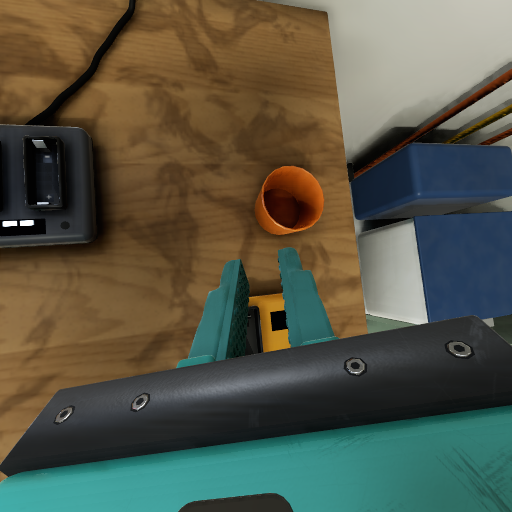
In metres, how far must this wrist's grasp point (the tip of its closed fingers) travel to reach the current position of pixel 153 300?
0.164

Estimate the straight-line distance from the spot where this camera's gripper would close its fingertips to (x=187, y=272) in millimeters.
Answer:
148

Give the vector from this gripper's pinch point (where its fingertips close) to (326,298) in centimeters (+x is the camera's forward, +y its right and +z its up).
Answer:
(16.1, 8.2, -4.4)

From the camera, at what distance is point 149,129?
282 millimetres

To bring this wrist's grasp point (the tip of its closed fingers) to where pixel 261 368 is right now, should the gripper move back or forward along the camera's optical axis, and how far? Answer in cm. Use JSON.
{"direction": "back", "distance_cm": 9.2}

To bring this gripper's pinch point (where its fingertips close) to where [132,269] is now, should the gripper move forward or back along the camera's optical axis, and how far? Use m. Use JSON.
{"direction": "forward", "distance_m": 0.113}

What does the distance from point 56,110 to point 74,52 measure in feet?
0.229

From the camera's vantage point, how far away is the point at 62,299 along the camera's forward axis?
9.77 inches

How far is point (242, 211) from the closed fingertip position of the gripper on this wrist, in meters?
0.159

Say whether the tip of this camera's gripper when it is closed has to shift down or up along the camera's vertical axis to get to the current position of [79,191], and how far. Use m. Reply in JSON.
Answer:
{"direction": "up", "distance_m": 0.066}

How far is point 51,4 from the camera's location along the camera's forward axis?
270mm

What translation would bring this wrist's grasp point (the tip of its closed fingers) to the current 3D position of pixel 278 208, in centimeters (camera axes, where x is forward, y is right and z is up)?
(15.4, 2.3, 6.4)

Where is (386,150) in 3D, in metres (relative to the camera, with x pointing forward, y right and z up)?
(0.819, 0.416, 0.337)

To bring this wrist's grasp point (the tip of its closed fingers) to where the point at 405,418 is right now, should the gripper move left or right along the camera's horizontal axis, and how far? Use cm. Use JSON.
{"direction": "right", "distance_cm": 2.2}

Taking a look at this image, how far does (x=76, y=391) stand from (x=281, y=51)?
405mm

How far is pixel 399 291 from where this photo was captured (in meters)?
0.607

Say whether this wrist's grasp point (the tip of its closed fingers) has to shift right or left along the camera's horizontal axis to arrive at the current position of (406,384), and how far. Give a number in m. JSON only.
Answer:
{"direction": "right", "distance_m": 0.024}

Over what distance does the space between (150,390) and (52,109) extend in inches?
12.43

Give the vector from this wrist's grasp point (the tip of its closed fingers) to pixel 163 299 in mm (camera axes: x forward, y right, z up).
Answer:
(117, -101, -38)

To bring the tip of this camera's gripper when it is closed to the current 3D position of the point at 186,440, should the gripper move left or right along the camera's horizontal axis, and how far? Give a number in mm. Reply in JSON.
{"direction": "left", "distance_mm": 18}
